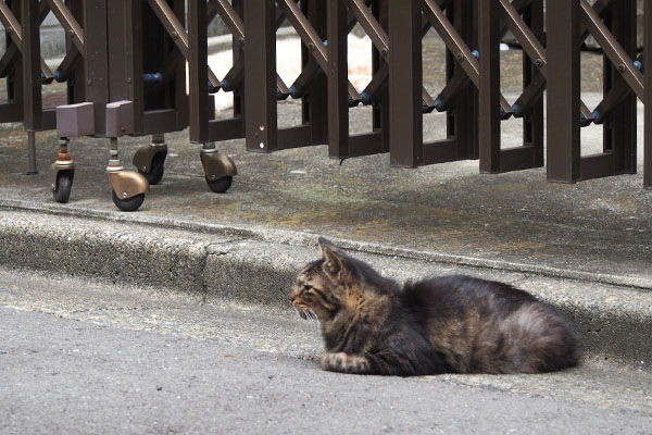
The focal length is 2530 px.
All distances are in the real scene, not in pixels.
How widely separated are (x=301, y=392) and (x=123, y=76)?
4.92 metres

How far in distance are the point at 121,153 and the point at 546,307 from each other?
7709 mm

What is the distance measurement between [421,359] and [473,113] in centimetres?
391

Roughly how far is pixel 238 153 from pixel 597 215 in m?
4.38

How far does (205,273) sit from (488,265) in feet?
4.83

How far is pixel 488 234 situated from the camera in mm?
11883

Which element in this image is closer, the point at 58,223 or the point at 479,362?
the point at 479,362

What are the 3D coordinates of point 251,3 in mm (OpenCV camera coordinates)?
(-361, -1035, 12281)

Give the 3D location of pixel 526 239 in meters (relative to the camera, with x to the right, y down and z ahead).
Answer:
(0.92, 0.10, 11.63)

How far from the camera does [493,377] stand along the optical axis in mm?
8914

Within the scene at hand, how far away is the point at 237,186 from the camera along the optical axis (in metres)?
14.6

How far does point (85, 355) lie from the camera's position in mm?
9180

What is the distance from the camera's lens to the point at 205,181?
14.7 m

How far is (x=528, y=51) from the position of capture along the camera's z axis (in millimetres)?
11031

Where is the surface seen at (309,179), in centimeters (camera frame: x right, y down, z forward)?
(-10, -22, 1495)

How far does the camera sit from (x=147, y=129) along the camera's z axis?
13.2 metres

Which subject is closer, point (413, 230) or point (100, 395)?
point (100, 395)

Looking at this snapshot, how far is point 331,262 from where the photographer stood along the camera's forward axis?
9.14 metres

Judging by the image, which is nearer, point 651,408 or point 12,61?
point 651,408

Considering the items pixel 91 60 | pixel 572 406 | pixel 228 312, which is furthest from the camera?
pixel 91 60

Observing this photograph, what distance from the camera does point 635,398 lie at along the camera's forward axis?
8484mm

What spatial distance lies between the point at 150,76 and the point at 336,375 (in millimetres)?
4787

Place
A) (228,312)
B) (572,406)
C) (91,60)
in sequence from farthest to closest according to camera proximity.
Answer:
(91,60)
(228,312)
(572,406)
